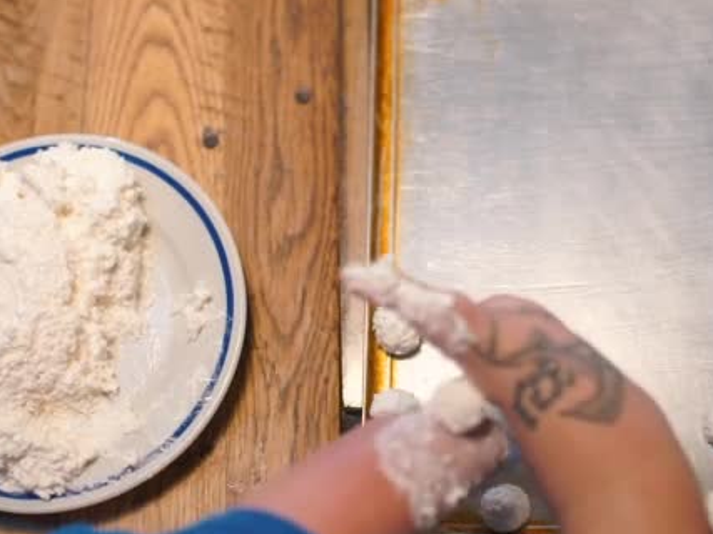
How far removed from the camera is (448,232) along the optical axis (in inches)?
28.9

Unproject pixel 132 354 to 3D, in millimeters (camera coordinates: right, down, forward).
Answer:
(-167, 65, 684)

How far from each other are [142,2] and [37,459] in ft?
1.30

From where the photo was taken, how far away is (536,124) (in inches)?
29.7

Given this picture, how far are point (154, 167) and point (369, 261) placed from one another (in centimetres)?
18

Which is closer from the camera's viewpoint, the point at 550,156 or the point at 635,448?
the point at 635,448

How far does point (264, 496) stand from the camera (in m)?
0.46

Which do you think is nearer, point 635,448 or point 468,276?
point 635,448

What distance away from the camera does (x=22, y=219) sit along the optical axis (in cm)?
66

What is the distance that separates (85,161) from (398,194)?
0.24m

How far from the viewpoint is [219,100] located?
77 cm

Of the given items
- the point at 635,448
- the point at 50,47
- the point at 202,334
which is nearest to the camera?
the point at 635,448

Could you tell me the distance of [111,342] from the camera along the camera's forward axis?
680 millimetres

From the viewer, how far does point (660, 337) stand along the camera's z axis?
0.71 m

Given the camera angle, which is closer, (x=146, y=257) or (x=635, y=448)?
(x=635, y=448)

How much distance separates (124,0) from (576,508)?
579mm

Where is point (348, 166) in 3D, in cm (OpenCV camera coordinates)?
(-1, -8, 77)

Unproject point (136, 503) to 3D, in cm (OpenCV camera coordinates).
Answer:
(-17, 18, 69)

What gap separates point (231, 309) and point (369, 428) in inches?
7.4

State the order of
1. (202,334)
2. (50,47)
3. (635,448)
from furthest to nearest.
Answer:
(50,47) > (202,334) > (635,448)

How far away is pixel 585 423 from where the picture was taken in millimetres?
467

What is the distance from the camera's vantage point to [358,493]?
1.53 ft

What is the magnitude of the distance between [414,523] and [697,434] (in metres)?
0.31
